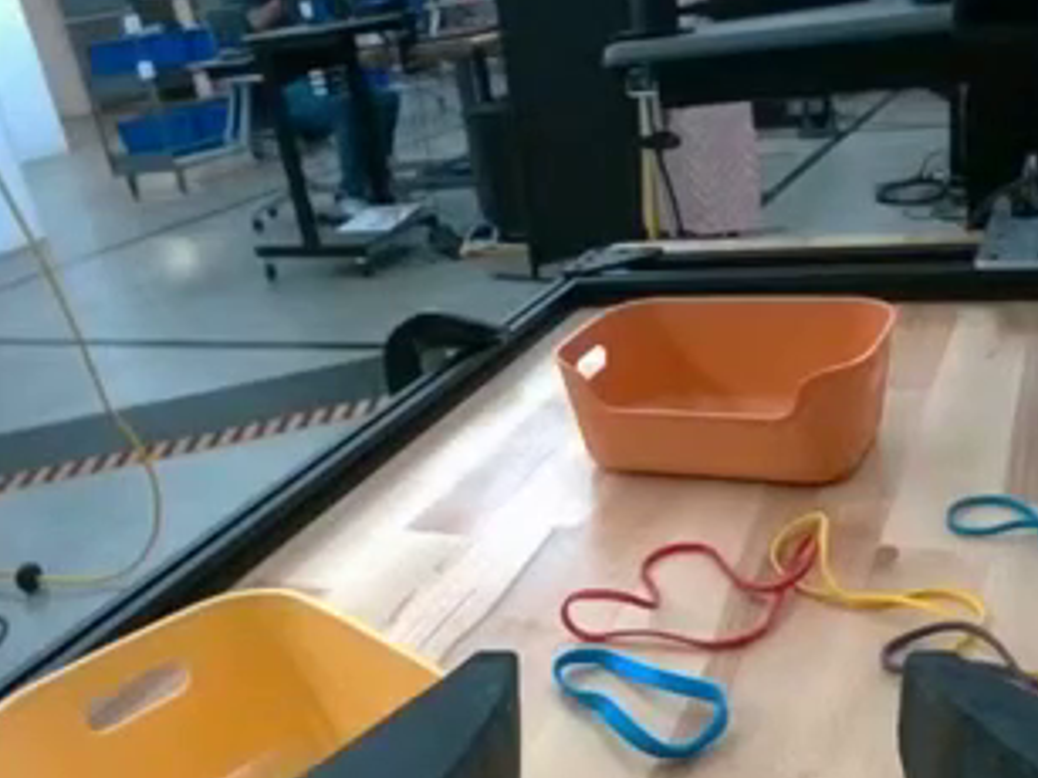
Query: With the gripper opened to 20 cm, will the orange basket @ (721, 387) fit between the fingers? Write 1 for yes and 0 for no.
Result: 1
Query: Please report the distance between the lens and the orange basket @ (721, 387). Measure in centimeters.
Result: 59.2 cm from the camera.
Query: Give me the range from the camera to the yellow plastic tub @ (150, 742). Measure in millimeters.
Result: It's roughly 343 mm from the lens.
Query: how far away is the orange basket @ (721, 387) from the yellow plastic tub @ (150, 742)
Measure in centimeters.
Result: The distance is about 35.0 cm.
